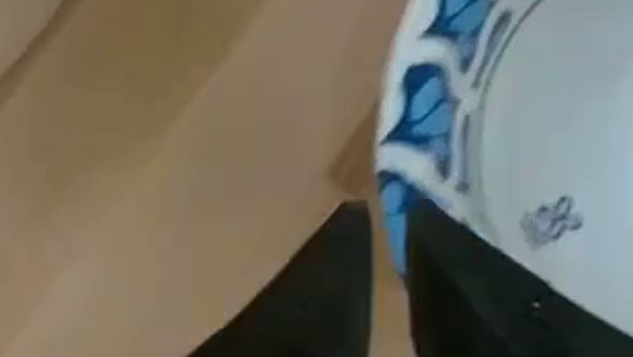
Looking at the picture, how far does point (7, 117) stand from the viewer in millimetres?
193

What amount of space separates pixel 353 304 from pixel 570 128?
0.467 ft

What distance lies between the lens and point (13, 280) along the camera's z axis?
192 millimetres

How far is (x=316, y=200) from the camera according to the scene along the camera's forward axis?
19.3cm

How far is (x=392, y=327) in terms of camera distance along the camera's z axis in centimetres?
19.2

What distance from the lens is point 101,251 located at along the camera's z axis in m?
0.192

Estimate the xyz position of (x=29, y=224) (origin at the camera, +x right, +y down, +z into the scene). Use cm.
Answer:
(-8.2, 1.3, 19.3)

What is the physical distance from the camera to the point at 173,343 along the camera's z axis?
192 millimetres

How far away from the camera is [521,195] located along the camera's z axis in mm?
193

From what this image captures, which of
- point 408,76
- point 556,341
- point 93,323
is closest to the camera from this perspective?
point 556,341

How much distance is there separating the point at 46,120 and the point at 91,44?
0.025 metres

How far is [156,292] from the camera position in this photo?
0.192 metres

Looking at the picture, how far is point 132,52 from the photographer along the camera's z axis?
0.193m

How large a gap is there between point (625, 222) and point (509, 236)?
3.5cm

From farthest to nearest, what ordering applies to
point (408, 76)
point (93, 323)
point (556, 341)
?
point (93, 323)
point (408, 76)
point (556, 341)

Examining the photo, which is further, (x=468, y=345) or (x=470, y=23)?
(x=470, y=23)

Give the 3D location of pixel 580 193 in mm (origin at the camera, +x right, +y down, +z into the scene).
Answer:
(77, 4, 193)

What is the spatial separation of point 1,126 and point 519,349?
173 millimetres

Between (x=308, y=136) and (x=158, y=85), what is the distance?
4.6cm

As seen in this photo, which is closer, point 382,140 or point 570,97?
point 382,140

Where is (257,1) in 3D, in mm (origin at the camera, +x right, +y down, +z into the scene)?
(-18, -53, 193)

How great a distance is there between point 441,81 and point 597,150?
0.070 metres

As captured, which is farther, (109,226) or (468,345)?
(109,226)
